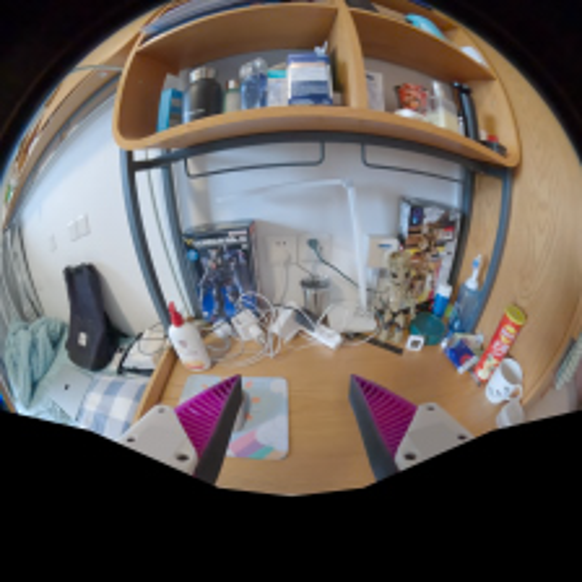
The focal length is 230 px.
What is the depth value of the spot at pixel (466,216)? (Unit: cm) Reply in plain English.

52.1 cm or so.

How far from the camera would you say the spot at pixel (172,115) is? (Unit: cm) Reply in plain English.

About 27.9 cm from the camera.

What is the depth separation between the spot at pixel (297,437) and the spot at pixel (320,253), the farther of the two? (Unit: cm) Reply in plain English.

26.6 cm more distance.

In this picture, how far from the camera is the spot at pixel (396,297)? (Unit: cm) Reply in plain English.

I'd estimate 58.3 cm.

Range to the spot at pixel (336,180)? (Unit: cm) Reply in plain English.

Estimated at 46.8 cm.

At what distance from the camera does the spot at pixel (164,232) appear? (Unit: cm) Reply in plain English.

60.9 cm from the camera.

